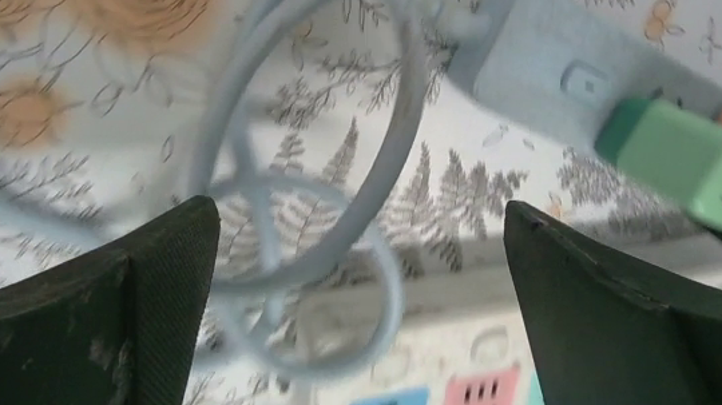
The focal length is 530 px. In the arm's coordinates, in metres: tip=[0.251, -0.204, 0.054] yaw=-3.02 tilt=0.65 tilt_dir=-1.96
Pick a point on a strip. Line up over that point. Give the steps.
Strip: pixel (534, 68)
Going straight down, the gripper lands at: (316, 158)
Gap right in the picture: about 0.067 m
Gap up in the picture: about 0.034 m
Picture right, in the arm's axes = (cos(yaw), sin(yaw)) = (cos(-3.02), sin(-3.02)) = (-0.993, -0.121)
Picture up, in the arm's axes = (-sin(yaw), cos(yaw)) = (0.121, -0.993)
Move = gap right * picture right + gap up * picture up = 0.067 * (-0.993, -0.121) + 0.034 * (0.121, -0.993) = (-0.062, -0.042) m
Goal = tip + move = (0.251, -0.204) + (-0.062, -0.042) = (0.189, -0.246) m
Length of the move = sqrt((-0.062)^2 + (-0.042)^2) = 0.075 m
Lined up already (within 0.02 m)? 0.075 >= 0.02, so no
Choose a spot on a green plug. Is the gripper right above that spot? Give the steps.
Green plug: pixel (701, 169)
Going straight down, the gripper lands at: (316, 158)
Gap right in the picture: about 0.093 m
Gap up in the picture: about 0.011 m, after correcting for the viewing angle (in raw pixels, the point is below the landing spot)
Picture right, in the arm's axes = (cos(yaw), sin(yaw)) = (cos(-3.02), sin(-3.02)) = (-0.993, -0.121)
Picture up, in the arm's axes = (-sin(yaw), cos(yaw)) = (0.121, -0.993)
Move = gap right * picture right + gap up * picture up = 0.093 * (-0.993, -0.121) + 0.011 * (0.121, -0.993) = (-0.091, -0.022) m
Goal = tip + move = (0.251, -0.204) + (-0.091, -0.022) = (0.160, -0.226) m
Length of the move = sqrt((-0.091)^2 + (-0.022)^2) = 0.094 m
Lined up (within 0.02 m)? 0.094 >= 0.02, so no
